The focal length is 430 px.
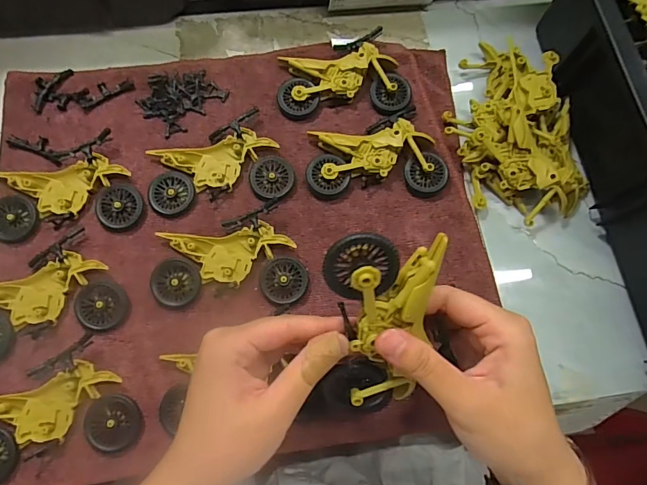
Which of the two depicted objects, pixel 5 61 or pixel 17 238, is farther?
pixel 5 61

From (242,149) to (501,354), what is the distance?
0.25m

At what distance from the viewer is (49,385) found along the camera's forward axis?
11.60 inches

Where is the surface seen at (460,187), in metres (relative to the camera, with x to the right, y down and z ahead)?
(0.118, -0.048, 0.379)

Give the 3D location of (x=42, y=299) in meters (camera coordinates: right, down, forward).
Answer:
(-0.211, 0.043, 0.312)

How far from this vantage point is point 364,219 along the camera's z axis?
36.2cm

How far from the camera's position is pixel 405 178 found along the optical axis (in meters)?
0.37

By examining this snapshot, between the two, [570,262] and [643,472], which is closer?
[570,262]

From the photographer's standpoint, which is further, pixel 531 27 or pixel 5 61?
pixel 531 27

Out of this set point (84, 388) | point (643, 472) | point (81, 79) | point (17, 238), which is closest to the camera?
point (84, 388)

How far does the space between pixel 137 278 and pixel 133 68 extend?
197 mm

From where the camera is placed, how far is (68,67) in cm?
37.6

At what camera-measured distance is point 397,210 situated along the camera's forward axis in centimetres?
36.8

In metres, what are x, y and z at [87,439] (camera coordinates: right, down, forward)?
(-0.164, 0.137, 0.291)

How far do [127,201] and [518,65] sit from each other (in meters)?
0.35

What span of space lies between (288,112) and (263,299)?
0.546 ft

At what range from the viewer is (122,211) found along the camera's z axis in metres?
0.34

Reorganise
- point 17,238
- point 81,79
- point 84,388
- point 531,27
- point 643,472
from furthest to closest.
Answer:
point 643,472, point 531,27, point 81,79, point 17,238, point 84,388

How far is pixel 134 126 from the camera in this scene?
366mm

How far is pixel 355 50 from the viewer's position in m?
0.39

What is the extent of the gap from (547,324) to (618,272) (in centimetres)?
7.8

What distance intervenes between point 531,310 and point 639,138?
14.6 cm

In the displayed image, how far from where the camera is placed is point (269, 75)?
1.279ft
